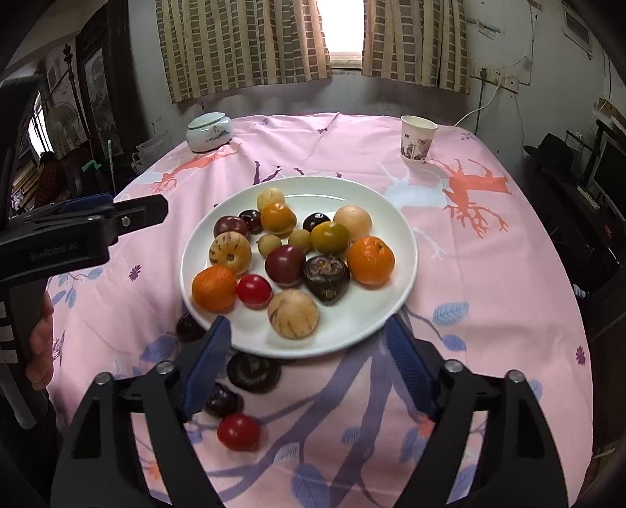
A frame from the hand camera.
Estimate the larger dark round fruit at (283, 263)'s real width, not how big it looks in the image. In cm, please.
The larger dark round fruit at (283, 263) measures 3.6 cm across.
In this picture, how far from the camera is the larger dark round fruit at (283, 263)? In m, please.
Looking through the camera, the larger dark round fruit at (283, 263) is about 0.223 m away.
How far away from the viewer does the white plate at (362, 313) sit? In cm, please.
In this image, the depth of the white plate at (362, 313) is roughly 21.2 cm.
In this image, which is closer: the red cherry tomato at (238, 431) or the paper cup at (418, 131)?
Comparing the red cherry tomato at (238, 431) with the paper cup at (418, 131), the nearer to the camera is the red cherry tomato.
